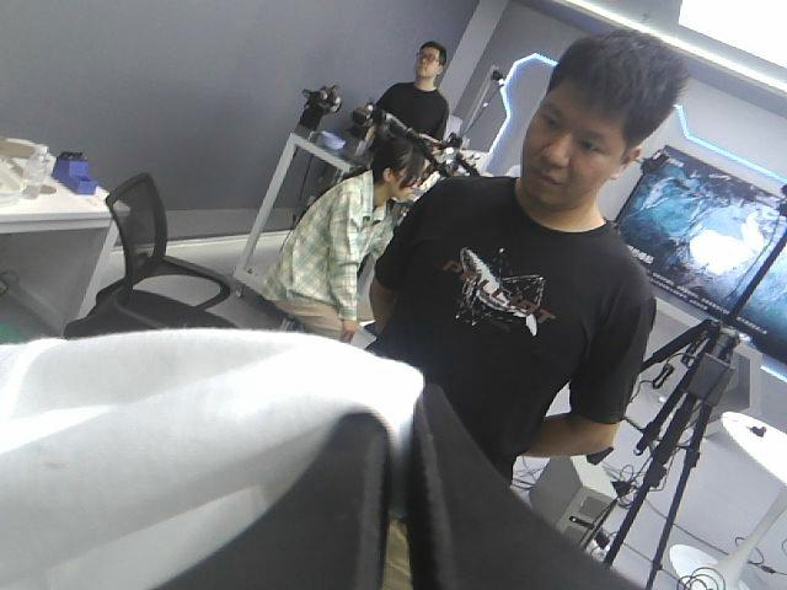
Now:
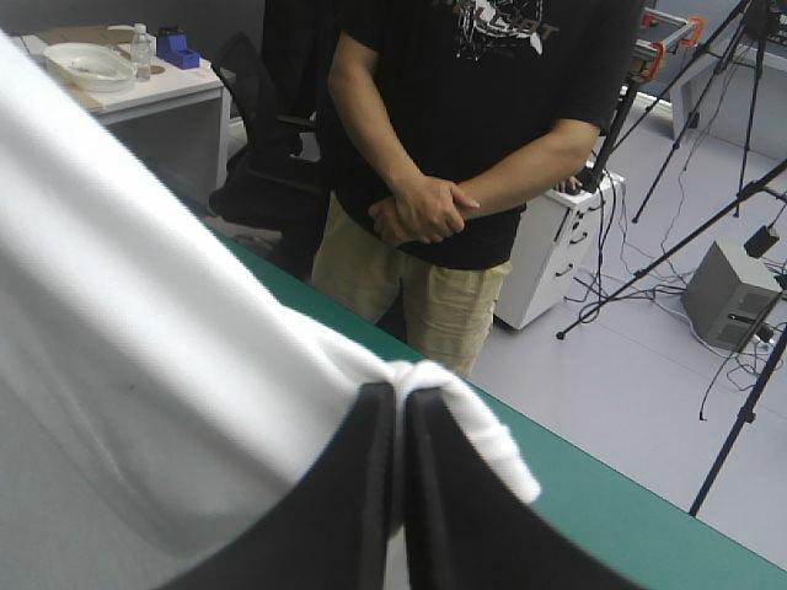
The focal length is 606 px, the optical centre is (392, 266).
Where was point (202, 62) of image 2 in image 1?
[98, 190]
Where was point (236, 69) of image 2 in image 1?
[133, 205]
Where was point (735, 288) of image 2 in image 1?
[577, 490]
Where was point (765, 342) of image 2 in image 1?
[601, 548]
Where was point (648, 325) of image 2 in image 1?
hidden
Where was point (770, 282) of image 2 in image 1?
[608, 487]
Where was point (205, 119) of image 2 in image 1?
[84, 247]
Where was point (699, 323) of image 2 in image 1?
hidden
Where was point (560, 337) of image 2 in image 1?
hidden
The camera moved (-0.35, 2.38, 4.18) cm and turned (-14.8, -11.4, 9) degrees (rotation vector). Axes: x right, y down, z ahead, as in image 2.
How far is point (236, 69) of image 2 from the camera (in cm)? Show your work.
Same point in image 1: (133, 205)
Lens distortion: small
Corrected for the turn = (133, 205) rotated by (14.8, 11.4, -9) degrees = (238, 81)
Shift in y = 81 - 69 = 12 px
Pixels from centre = 81 - 266 = -185 px
Depth = (focal length × move down - pixels from centre × move ahead) / shift = (606 × 2.38 - (-185) × 4.18) / 12 = (1442.28 - (-773.3)) / 12 = 2215.58 / 12 = 184.6 cm
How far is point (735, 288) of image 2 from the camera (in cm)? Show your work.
Same point in image 1: (577, 490)
Lens distortion: small
Corrected for the turn = (577, 490) rotated by (14.8, 11.4, -9) degrees = (727, 295)
Shift in x = 727 - 735 = -8 px, too small to triangulate
Estimated depth ≈ 250.7 cm
